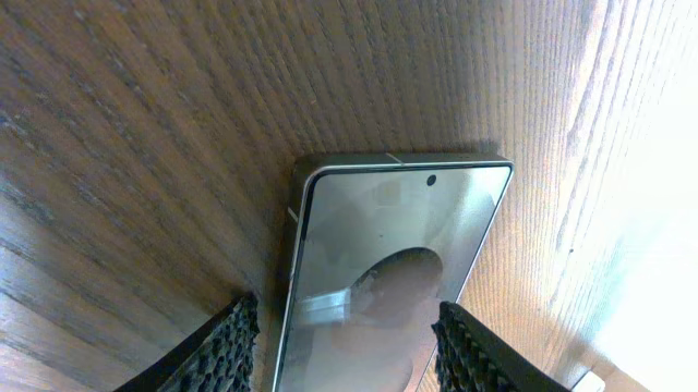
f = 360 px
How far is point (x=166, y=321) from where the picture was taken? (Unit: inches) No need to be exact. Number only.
4
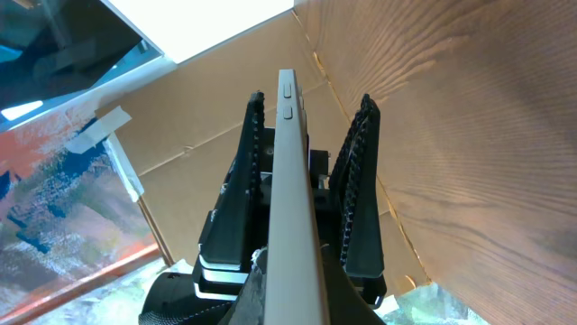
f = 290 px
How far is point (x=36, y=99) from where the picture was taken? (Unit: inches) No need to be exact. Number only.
31
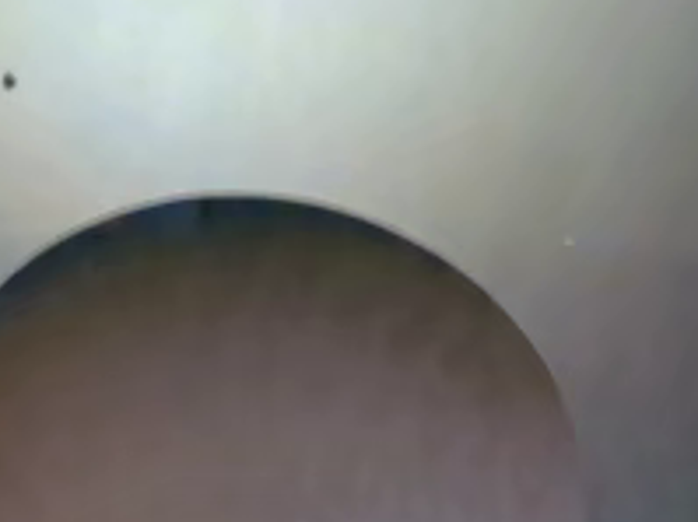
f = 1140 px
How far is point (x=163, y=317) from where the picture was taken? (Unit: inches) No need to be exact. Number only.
3
